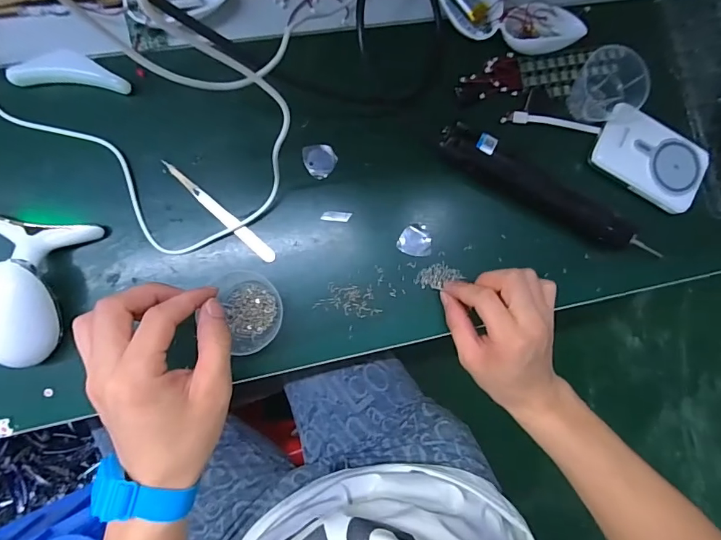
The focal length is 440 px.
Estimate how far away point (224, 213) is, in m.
0.38
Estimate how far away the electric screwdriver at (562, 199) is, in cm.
42.0
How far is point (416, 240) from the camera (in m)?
0.42
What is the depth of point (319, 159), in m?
0.41
